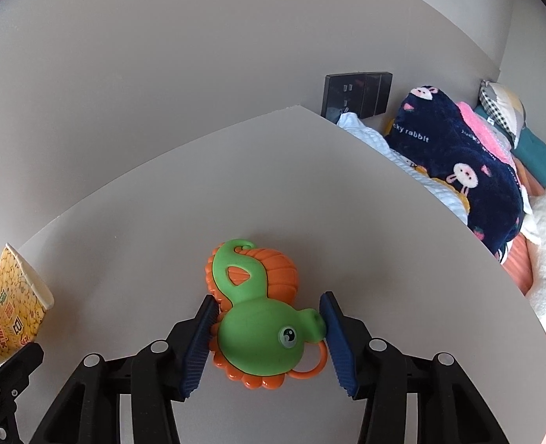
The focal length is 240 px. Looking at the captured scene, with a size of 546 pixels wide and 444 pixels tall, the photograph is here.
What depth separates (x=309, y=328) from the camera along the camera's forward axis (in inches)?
3.66

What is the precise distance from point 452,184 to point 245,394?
37.2 centimetres

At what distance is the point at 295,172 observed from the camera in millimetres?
202

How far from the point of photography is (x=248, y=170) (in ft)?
0.664

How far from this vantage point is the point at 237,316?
0.298ft

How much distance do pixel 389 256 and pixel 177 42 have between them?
0.787 ft

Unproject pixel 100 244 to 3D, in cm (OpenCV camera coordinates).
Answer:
(-13.7, 1.5, 15.5)

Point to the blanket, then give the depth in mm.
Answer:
(457, 164), 281 mm

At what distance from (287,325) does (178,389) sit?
0.049m

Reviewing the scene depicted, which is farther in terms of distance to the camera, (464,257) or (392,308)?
(464,257)

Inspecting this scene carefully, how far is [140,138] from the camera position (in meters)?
0.195

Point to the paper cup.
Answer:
(8, 305)

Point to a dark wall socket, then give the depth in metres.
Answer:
(355, 93), 0.321 metres

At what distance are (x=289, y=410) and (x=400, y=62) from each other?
52.1 cm

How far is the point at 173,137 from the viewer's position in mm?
218

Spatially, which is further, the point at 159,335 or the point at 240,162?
the point at 240,162

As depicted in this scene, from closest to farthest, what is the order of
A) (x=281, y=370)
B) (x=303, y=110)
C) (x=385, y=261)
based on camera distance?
1. (x=281, y=370)
2. (x=385, y=261)
3. (x=303, y=110)

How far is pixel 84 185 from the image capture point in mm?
179

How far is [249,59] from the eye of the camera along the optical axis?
205 millimetres

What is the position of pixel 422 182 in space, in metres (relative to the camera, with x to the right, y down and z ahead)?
(0.186, -0.052, 0.256)
